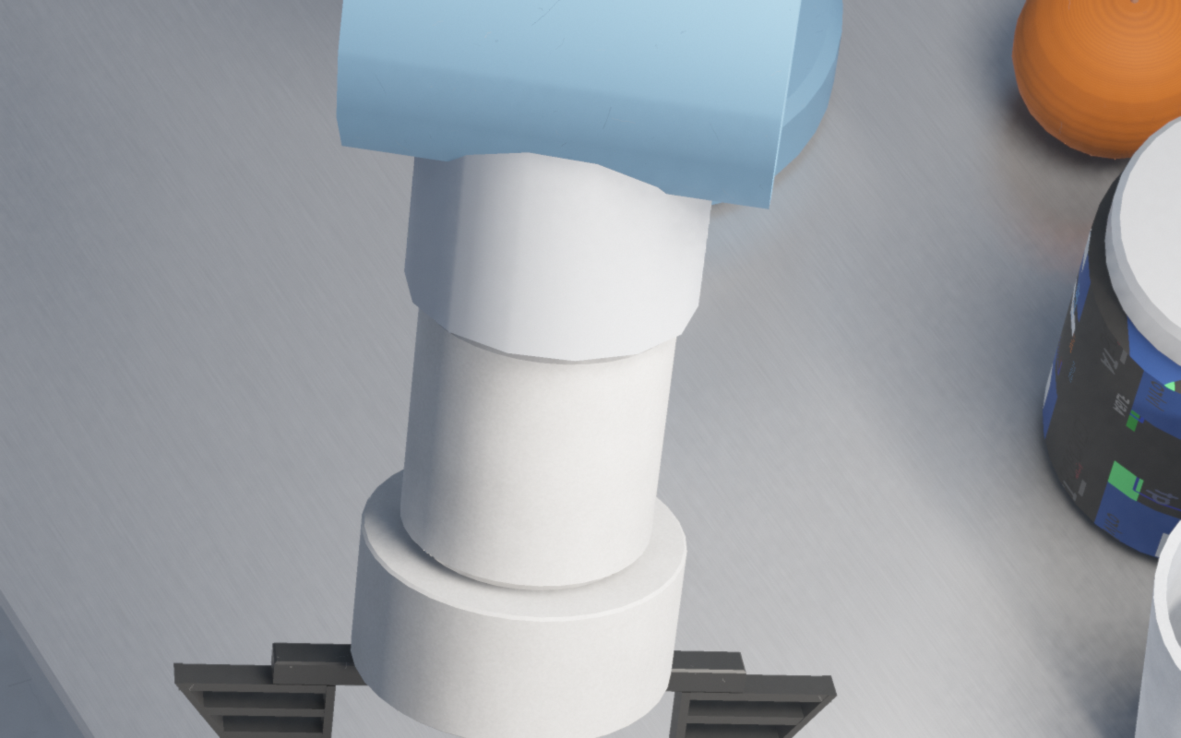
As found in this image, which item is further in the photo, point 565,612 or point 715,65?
point 565,612

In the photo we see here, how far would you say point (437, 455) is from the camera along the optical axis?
0.856 metres

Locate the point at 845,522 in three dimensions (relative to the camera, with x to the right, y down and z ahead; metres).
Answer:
(0.070, 0.042, 1.138)

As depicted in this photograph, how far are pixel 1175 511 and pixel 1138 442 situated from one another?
0.100ft

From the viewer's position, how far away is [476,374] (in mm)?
840

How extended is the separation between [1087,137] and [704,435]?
0.454ft

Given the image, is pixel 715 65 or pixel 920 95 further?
pixel 920 95

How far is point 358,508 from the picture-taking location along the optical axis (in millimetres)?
1135

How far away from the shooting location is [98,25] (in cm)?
120.4

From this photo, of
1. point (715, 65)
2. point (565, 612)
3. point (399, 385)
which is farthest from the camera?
point (399, 385)

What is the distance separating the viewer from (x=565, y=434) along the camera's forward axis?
33.20 inches

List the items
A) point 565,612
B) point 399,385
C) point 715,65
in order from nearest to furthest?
point 715,65, point 565,612, point 399,385

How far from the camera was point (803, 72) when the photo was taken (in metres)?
1.163

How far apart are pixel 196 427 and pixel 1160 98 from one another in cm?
28.4

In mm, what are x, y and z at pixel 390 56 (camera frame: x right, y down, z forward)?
(-38, -60, 792)

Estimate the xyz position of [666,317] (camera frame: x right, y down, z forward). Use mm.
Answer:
(15, -10, 839)

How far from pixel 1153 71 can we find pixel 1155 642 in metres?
0.198

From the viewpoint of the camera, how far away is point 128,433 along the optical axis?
3.752ft

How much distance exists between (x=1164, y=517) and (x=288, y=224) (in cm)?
26.3

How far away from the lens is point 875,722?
3.644ft

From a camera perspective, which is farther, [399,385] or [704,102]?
[399,385]

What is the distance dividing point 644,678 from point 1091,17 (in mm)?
344

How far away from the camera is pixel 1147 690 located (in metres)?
1.052
